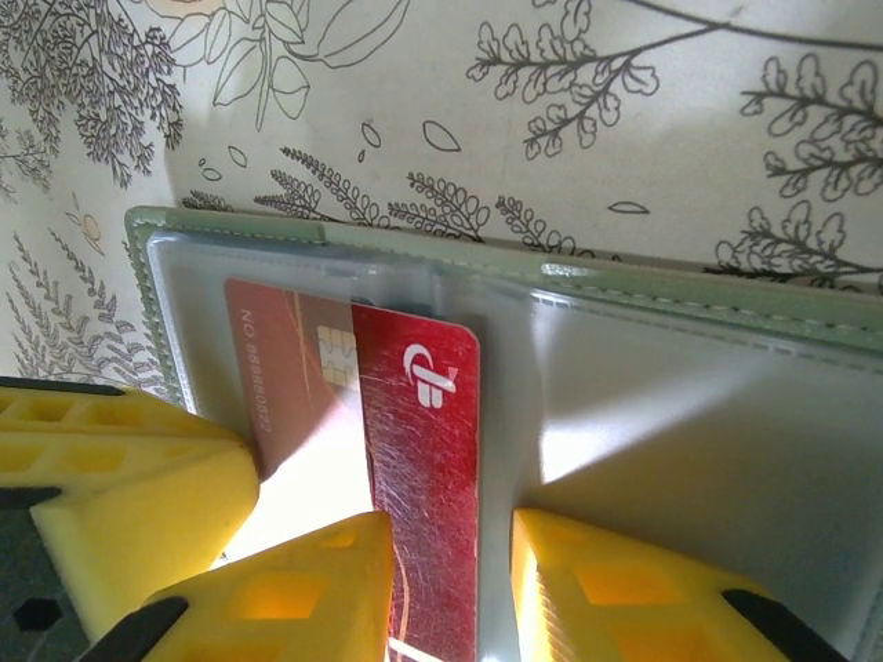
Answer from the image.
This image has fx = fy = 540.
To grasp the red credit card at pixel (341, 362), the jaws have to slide left.
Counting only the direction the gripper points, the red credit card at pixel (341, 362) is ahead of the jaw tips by 0.016 m.
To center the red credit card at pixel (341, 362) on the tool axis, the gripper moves 0.020 m to the left and 0.026 m up.
